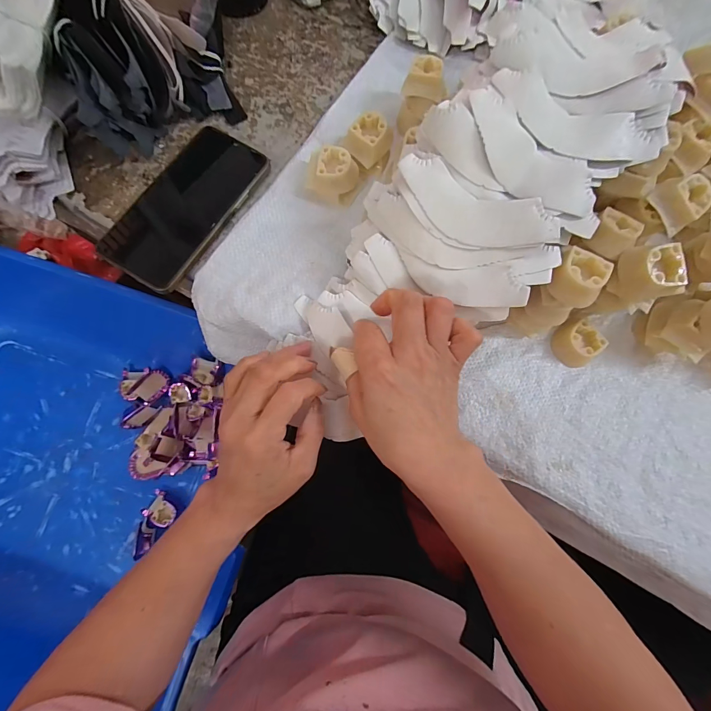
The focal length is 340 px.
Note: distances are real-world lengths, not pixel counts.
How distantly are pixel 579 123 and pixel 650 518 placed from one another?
306mm

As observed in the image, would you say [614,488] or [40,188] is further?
[40,188]

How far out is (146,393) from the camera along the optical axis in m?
0.51

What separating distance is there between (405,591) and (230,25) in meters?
0.63

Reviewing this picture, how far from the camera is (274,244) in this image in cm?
31.6

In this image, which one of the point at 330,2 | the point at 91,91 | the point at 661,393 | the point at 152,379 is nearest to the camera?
the point at 91,91

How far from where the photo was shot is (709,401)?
0.987 ft

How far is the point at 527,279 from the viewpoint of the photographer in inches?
9.70

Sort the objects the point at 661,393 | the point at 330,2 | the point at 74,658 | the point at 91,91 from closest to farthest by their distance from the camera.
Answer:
the point at 74,658
the point at 91,91
the point at 661,393
the point at 330,2

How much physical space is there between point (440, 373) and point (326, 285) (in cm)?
13.6

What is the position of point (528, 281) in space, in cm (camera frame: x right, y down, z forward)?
(12.4, -5.3, 24.7)

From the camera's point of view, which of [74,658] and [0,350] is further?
[0,350]

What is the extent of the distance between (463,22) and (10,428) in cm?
78.7

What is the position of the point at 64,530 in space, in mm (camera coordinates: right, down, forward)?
(-420, 252, 495)

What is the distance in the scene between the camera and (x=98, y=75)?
0.28 meters

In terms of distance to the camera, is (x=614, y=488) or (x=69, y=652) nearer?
(x=69, y=652)

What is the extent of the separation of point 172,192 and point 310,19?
0.25 meters

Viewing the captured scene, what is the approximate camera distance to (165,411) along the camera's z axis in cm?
50.5

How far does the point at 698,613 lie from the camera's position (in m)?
0.32

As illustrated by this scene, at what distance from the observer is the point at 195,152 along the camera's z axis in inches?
15.79

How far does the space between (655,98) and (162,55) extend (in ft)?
1.30

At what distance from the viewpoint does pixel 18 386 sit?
0.53 metres

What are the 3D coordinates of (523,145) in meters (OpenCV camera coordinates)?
(0.114, -0.143, 0.234)
